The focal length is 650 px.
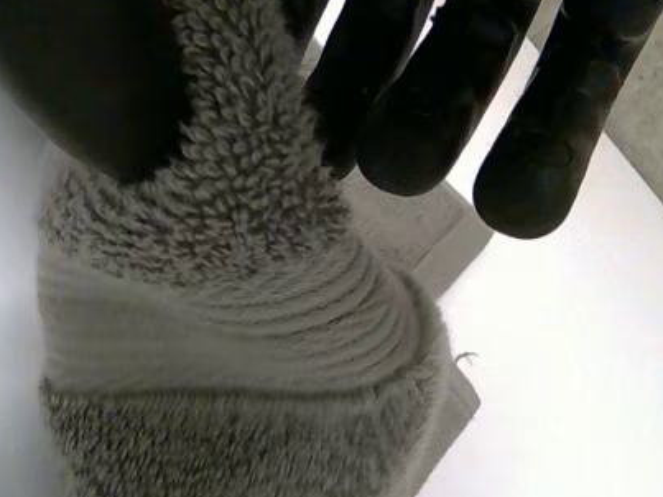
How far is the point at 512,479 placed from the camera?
1.126 feet

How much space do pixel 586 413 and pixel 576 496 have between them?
0.186 ft

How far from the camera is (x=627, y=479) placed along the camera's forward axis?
15.21 inches

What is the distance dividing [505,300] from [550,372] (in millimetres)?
52

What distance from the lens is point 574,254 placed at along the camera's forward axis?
1.603 feet

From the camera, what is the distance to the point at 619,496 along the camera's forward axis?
37.7cm

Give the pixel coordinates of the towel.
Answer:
[229, 377]

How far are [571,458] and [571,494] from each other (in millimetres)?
22

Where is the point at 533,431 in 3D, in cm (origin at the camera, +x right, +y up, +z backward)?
(11.4, -10.4, -36.9)

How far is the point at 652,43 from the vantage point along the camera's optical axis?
594mm

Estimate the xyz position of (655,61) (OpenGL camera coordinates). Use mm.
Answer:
(298, 172, -595)

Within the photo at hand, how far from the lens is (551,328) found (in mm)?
425

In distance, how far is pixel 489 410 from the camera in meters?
0.36

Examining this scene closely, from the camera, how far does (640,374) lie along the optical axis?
1.473 feet

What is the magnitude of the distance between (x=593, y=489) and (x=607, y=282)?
17.5 centimetres
